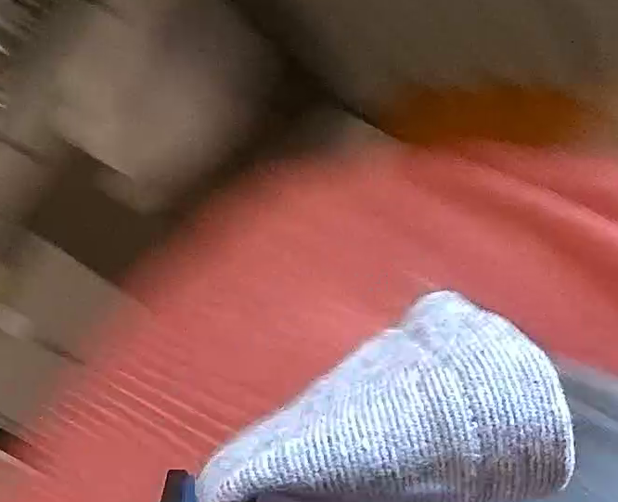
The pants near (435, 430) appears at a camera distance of 0.3 feet.
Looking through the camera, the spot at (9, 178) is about 4.6 feet away.
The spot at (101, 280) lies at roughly 5.0 feet from the camera.
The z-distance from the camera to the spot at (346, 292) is 1.4 feet.
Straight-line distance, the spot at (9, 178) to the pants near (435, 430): 4.9 feet.
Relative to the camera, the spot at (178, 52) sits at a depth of 4.2 feet.
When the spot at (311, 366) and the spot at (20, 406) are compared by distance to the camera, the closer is the spot at (311, 366).
